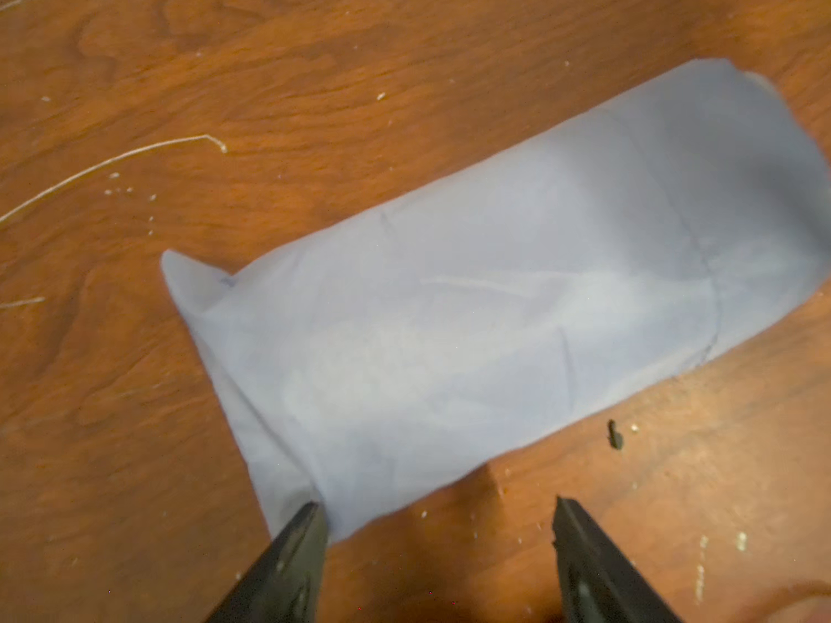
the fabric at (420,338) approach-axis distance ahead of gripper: 31 mm.
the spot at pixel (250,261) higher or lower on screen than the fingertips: Higher.
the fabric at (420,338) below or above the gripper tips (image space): Above.
